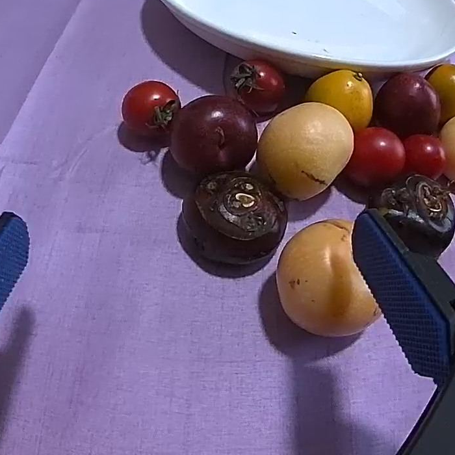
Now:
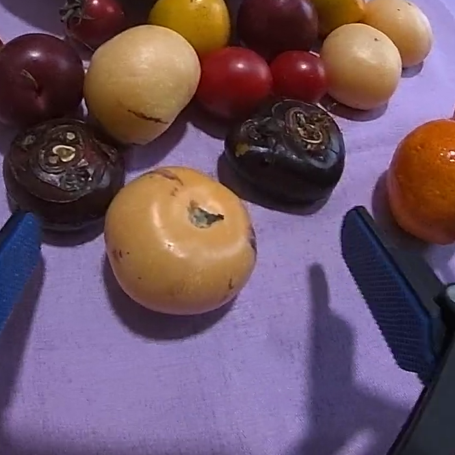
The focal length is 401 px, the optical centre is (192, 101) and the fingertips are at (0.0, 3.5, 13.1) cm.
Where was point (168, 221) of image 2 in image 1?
[339, 259]
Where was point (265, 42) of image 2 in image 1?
[398, 125]
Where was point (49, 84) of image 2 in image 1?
[231, 141]
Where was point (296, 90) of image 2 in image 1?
[422, 167]
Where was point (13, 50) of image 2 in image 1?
[203, 108]
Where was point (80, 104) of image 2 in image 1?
[251, 161]
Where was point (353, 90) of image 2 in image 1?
out of view
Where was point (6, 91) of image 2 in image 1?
[192, 142]
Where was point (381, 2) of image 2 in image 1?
out of view
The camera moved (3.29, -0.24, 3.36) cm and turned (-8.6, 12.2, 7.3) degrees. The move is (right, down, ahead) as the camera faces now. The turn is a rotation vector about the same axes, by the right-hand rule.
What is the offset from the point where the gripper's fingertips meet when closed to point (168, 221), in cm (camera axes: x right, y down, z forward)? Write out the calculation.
Match in image 1: (339, 259)
Lens distortion: too large to triangulate
Estimated depth: about 9.9 cm
Right of the camera = (x - centre x) * depth / focal length = (168 - 192) * 9.9 / 401 = -0.6 cm
Down from the camera = (y - centre y) * depth / focal length = (221 - 101) * 9.9 / 401 = 3.0 cm
From the fingertips = (right, down, depth) - fingertips = (-0.6, 3.0, 9.9) - (0.0, 3.5, 13.1) = (-0.6, -0.5, -3.2) cm
If I closed now, would that point be between the fingertips? maybe
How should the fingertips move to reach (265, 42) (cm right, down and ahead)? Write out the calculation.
Match in image 1: (398, 125)
Lens distortion: too large to triangulate
Estimated depth: about 17.6 cm
Right of the camera = (x - centre x) * depth / focal length = (265 - 192) * 17.6 / 401 = 3.2 cm
Down from the camera = (y - centre y) * depth / focal length = (42 - 101) * 17.6 / 401 = -2.6 cm
From the fingertips = (right, down, depth) - fingertips = (3.2, -2.6, 17.6) - (0.0, 3.5, 13.1) = (3.2, -6.1, 4.5) cm
If I closed now, would that point be between the fingertips? no
